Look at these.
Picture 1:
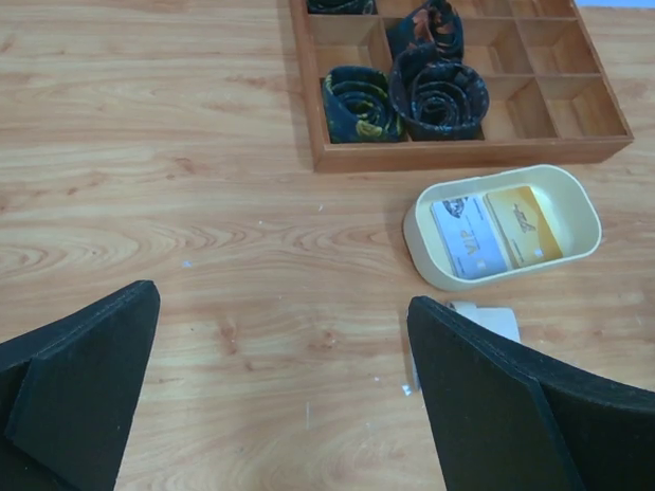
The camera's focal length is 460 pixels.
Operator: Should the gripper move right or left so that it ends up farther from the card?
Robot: Left
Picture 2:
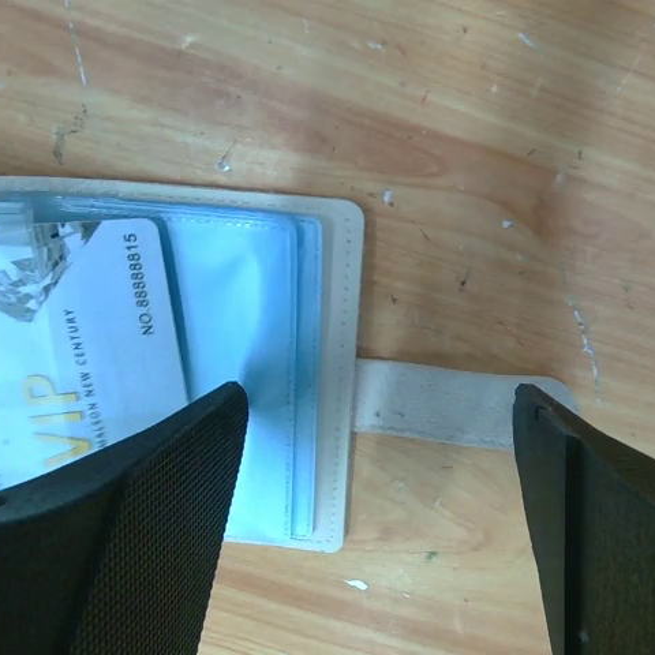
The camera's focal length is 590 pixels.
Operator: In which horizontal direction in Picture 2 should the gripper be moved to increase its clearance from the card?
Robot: Right
